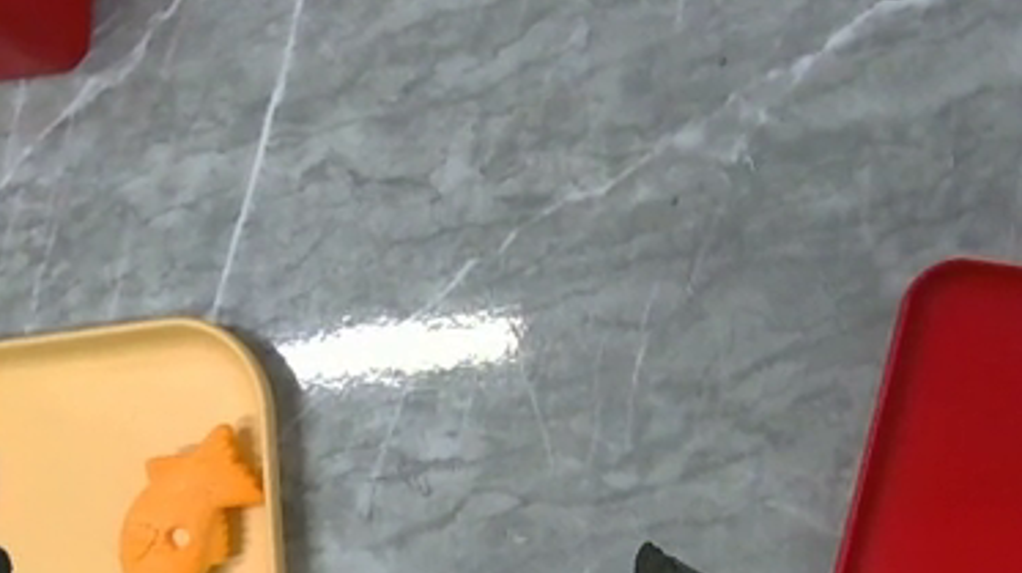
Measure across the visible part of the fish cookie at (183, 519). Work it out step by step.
Physical size ≈ 5.3 cm
Edges: (119, 554), (258, 480)
Apparent size = √((258 - 119)² + (554 - 480)²) = 157 px
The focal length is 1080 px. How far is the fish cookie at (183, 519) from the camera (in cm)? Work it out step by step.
Depth = focal length · physical size / apparent size = 1080 · 5.3 / 157 = 36.5 cm
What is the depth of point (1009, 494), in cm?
28.2
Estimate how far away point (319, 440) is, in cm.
35.6
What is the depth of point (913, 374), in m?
0.290
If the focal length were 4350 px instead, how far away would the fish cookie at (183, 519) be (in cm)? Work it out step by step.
Depth = focal length · physical size / apparent size = 4350 · 5.3 / 157 = 146.8 cm
